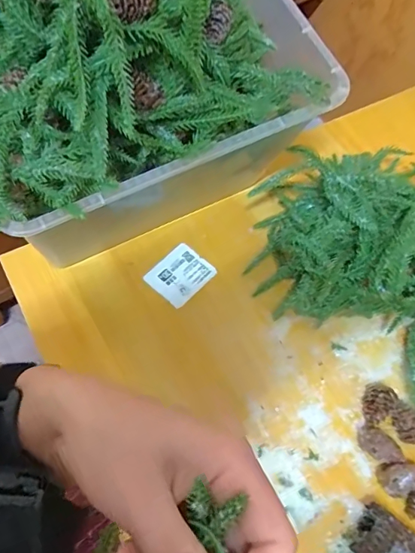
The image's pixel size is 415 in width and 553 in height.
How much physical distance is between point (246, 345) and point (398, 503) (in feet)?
0.57

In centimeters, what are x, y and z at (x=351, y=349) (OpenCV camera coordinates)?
(12.9, 7.0, 42.2)

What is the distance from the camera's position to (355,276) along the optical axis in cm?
41.4

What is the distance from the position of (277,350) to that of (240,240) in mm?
124

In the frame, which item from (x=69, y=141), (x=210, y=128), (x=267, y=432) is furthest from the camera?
(x=267, y=432)

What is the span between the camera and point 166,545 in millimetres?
151

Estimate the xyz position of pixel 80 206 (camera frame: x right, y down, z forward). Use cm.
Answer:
(-8.9, -4.6, 30.3)

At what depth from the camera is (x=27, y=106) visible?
0.29 meters

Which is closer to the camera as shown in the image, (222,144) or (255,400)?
(222,144)

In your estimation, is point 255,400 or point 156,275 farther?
point 156,275

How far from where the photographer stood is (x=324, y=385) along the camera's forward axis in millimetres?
402

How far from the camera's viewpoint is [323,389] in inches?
15.76

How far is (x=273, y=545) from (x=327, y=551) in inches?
8.76

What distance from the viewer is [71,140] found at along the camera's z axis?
0.30 meters

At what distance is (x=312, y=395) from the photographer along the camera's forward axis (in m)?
0.40

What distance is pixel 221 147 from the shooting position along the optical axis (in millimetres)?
348

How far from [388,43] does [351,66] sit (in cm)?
6.8

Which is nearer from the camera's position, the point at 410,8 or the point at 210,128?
the point at 210,128

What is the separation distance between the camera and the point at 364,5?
708 mm

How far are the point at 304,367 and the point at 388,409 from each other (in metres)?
0.07

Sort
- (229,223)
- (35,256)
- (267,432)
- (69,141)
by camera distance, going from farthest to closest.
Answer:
1. (229,223)
2. (35,256)
3. (267,432)
4. (69,141)

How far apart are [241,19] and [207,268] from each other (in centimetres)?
20.9

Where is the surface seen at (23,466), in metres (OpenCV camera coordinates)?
(-0.092, 0.095, 0.204)
